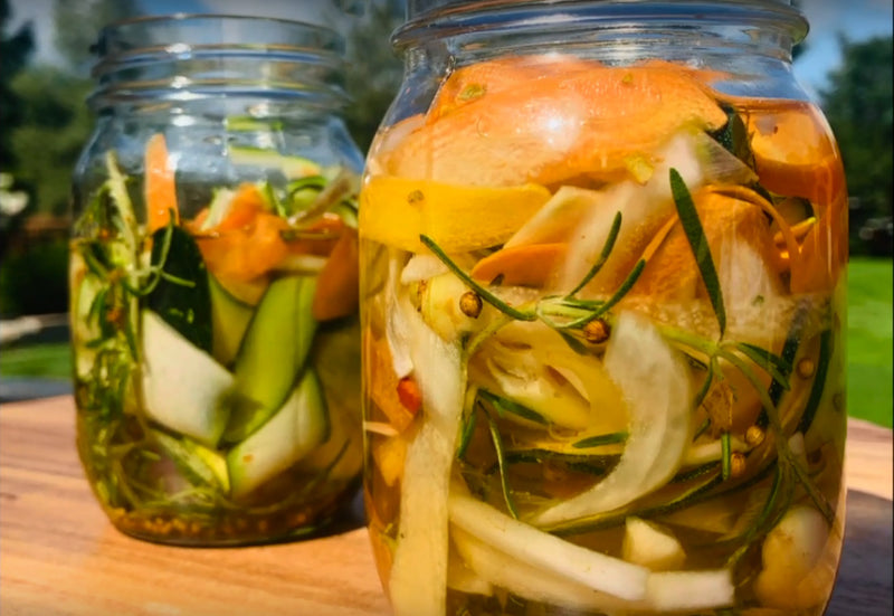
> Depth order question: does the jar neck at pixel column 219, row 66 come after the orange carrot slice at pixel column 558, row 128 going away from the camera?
Yes
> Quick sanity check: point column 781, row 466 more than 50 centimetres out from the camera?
No
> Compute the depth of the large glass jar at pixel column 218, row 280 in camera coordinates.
About 42.5 centimetres.
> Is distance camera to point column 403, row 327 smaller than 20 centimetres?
No
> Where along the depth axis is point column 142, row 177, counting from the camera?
Roughly 43.9 centimetres.
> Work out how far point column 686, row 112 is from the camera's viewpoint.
I'd say 33.0 centimetres.
